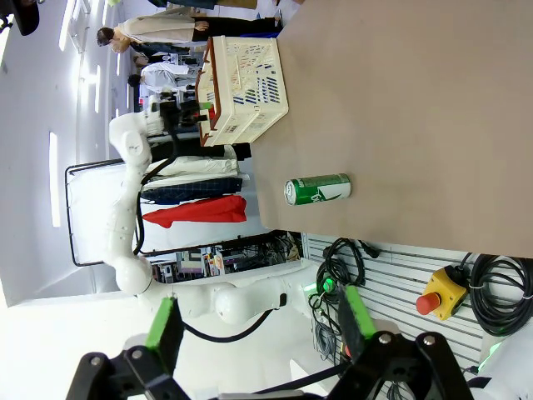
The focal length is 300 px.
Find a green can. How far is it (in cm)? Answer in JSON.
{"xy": [317, 189], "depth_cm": 56.9}
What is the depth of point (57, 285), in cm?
251.0
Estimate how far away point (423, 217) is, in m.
0.42
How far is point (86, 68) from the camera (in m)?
3.94
